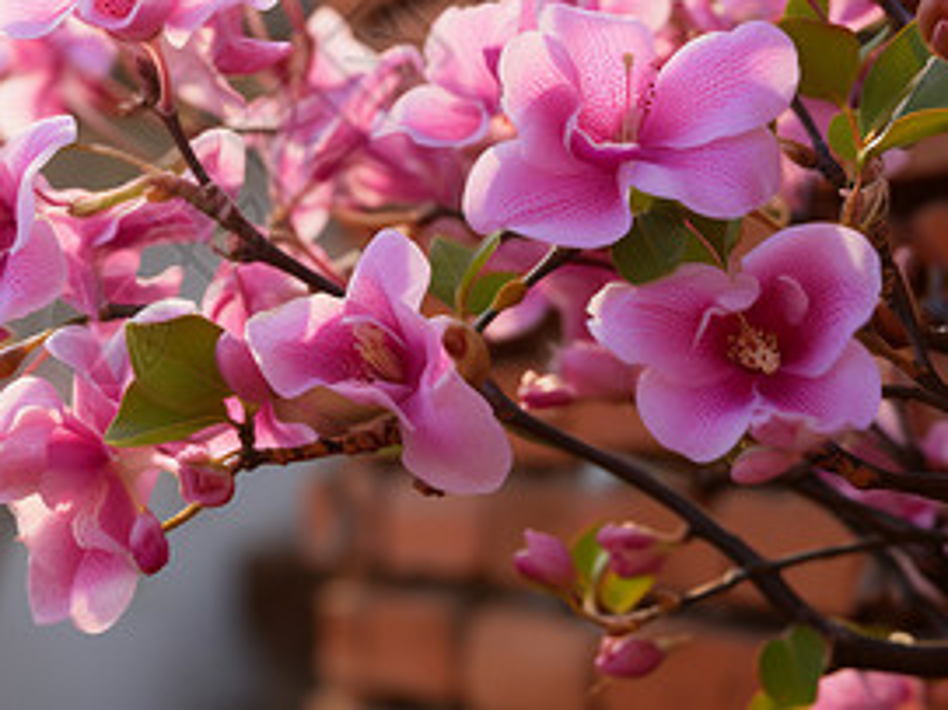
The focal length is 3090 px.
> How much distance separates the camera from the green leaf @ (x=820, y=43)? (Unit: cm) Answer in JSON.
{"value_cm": 73.8}
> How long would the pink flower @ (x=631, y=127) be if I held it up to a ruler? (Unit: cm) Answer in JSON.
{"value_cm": 7.4}
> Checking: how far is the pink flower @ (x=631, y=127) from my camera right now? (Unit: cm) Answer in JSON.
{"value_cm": 70.0}
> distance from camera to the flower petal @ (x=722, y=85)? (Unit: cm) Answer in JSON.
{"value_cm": 68.9}
